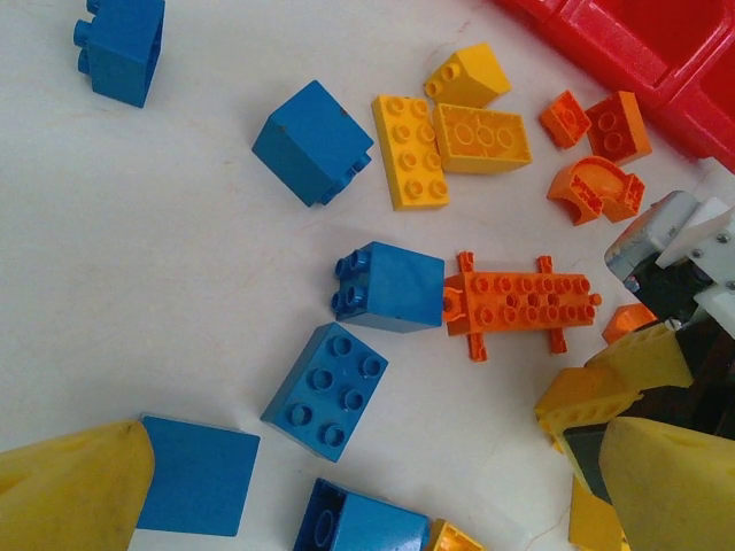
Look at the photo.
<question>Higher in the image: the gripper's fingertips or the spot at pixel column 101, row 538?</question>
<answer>the gripper's fingertips</answer>
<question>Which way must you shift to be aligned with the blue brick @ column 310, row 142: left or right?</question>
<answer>left</answer>
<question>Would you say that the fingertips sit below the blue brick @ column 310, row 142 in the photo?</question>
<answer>yes</answer>
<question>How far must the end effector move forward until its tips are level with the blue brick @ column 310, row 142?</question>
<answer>126 mm</answer>
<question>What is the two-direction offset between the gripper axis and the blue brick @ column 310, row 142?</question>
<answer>27 mm left / 40 mm up</answer>
